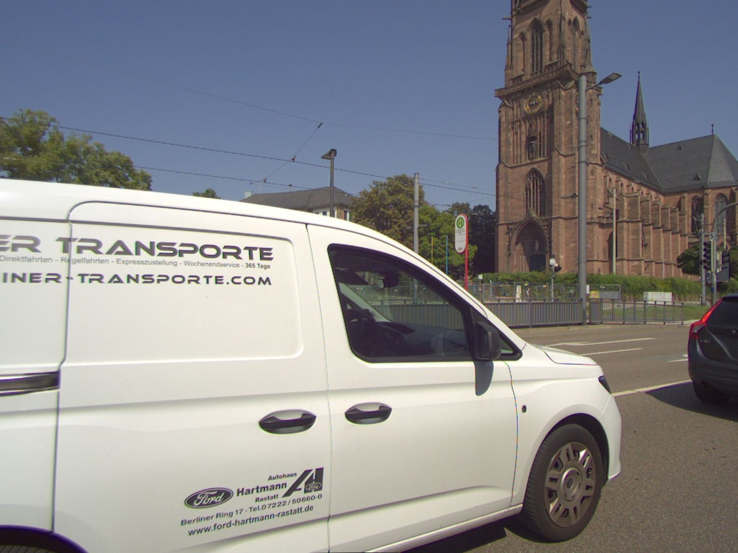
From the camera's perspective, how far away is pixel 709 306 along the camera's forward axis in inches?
213

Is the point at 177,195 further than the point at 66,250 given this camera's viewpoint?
Yes

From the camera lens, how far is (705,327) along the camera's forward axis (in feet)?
17.8

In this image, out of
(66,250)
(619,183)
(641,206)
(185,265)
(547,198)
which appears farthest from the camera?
(619,183)

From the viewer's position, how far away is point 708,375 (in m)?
5.25

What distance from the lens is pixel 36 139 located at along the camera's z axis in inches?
59.6

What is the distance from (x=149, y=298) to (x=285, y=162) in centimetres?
78

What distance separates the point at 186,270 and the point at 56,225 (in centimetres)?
44

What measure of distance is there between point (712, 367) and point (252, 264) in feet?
18.6

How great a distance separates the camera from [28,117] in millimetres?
1532

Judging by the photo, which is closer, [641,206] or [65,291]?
[65,291]

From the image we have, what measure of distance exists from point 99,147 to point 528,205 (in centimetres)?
7499

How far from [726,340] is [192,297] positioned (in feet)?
19.1

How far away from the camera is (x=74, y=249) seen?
1.57 metres

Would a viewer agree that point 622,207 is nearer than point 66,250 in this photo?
No

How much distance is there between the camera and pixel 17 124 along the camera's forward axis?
1531 millimetres

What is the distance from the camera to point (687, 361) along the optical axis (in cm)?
551

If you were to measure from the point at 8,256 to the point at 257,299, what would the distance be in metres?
0.80

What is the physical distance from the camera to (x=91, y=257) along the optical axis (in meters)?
1.56

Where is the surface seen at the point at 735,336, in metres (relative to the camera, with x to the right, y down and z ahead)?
(4.17, 0.65, 5.17)

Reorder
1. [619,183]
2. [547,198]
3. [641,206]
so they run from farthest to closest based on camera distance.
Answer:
[619,183], [641,206], [547,198]

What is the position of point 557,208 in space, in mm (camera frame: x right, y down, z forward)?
(27592, -9459, 66466)

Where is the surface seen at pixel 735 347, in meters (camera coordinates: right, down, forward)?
(4.06, 0.76, 5.04)
